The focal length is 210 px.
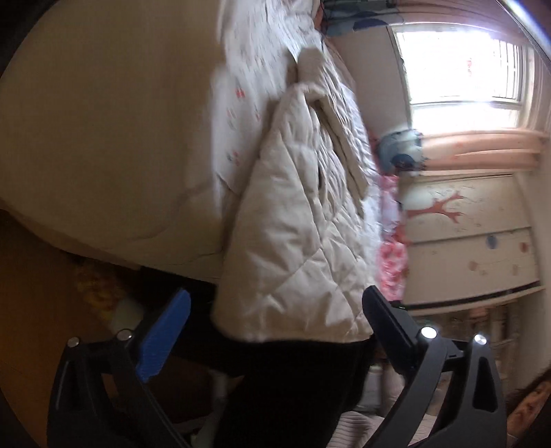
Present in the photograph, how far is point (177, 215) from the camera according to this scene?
0.414 ft

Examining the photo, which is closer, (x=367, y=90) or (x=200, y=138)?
(x=200, y=138)

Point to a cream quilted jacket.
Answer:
(296, 241)

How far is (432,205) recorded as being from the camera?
1713mm

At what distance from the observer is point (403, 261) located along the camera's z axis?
1283 mm

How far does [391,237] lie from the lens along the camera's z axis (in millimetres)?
1299

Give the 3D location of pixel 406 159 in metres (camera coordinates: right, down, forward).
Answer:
(1.085, -0.589, 1.457)

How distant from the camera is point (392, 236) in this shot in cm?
131.9

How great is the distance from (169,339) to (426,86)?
1969mm

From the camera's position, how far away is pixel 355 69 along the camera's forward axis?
98.8 centimetres

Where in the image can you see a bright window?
(458, 59)

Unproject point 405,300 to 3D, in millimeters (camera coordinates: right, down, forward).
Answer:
(1181, 652, 1590)

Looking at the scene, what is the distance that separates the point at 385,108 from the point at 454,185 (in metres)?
1.222

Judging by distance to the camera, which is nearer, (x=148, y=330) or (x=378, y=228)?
(x=148, y=330)

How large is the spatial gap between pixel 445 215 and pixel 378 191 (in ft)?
3.405

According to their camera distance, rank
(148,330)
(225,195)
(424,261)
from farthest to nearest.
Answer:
1. (424,261)
2. (225,195)
3. (148,330)

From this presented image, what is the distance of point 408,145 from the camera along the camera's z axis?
1.348 metres

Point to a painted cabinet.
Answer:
[465, 224]

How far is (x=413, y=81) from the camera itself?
1.065 metres

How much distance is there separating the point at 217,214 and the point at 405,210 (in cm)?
221.1
